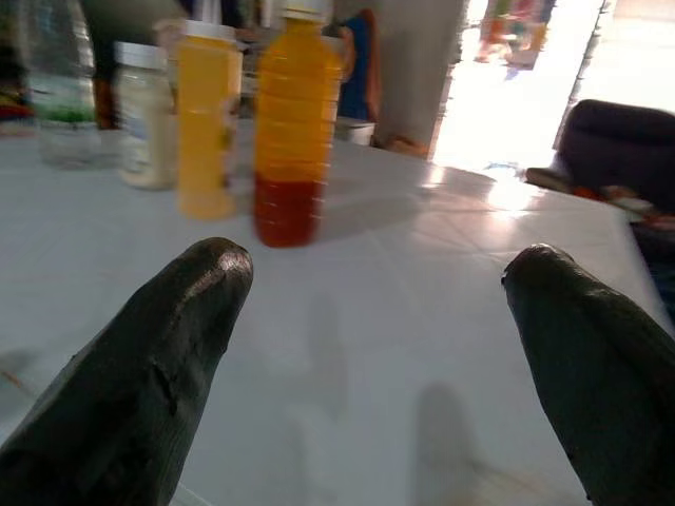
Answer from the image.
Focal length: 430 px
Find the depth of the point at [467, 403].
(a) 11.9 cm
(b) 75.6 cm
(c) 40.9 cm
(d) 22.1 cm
d
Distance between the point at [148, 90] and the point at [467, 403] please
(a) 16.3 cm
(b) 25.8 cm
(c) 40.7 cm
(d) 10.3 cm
c
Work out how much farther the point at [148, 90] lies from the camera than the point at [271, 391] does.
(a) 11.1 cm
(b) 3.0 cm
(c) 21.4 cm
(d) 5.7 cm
c
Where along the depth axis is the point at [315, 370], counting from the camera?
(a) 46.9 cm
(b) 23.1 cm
b
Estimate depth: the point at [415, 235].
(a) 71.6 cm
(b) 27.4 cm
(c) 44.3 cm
c
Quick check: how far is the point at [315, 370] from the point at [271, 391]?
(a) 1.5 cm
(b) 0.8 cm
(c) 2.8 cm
c
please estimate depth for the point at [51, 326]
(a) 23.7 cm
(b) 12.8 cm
a
